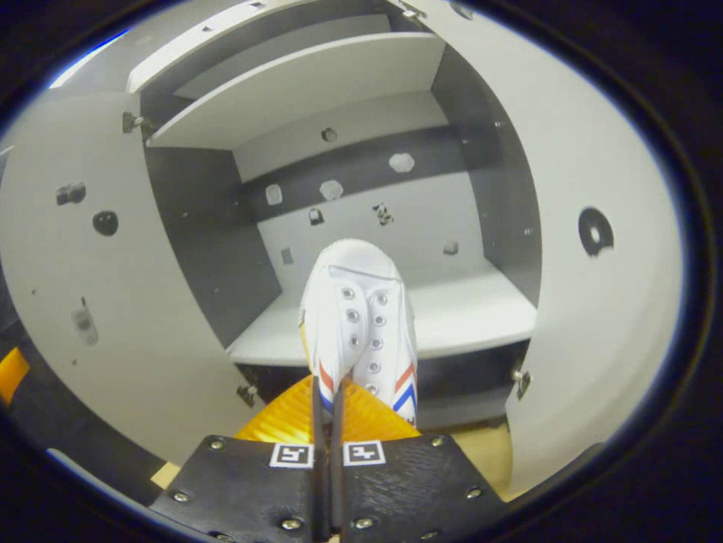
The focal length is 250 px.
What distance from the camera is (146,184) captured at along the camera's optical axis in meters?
0.250

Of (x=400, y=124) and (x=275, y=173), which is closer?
(x=400, y=124)

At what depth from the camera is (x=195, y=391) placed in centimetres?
27.6

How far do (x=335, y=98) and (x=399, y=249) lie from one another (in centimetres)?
37.1

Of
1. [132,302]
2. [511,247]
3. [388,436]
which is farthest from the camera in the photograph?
[511,247]

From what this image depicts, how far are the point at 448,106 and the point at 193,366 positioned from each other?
66.6 cm

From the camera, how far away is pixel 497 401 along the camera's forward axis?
1.106 ft

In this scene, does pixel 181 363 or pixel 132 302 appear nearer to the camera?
pixel 132 302

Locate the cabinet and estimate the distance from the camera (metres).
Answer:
[367,188], 0.442 metres

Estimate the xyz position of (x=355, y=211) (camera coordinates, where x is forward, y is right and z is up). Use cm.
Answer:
(46.3, -1.0, 13.2)

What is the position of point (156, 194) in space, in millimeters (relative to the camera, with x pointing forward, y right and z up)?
(272, -322, 146)

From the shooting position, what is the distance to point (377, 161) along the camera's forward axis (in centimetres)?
41.7

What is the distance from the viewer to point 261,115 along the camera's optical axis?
0.366 meters

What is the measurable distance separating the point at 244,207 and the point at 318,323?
46.6 cm

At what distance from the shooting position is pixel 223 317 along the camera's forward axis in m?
0.385

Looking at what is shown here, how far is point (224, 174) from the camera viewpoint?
0.438 m

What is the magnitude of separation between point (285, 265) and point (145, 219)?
33.0cm

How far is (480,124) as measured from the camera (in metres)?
0.281
